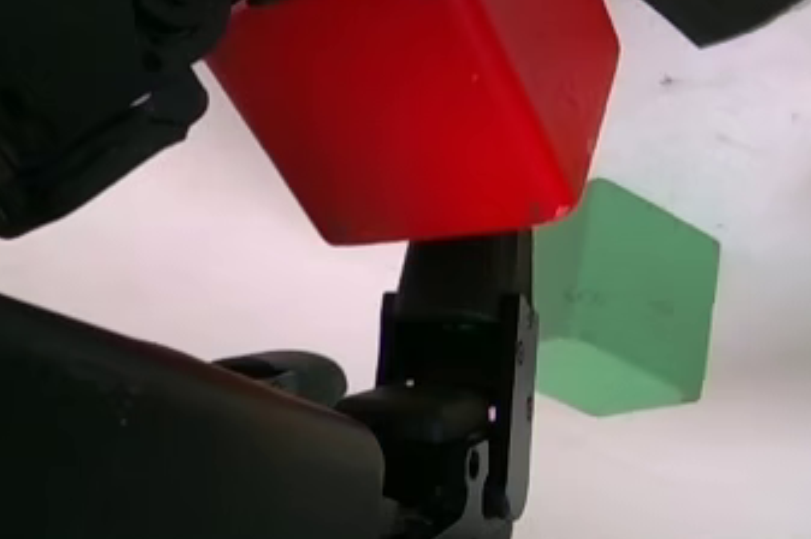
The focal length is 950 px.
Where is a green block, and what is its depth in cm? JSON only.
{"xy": [622, 270], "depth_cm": 25.7}
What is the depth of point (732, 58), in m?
0.21
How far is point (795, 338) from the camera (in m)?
0.32
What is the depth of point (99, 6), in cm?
8.8
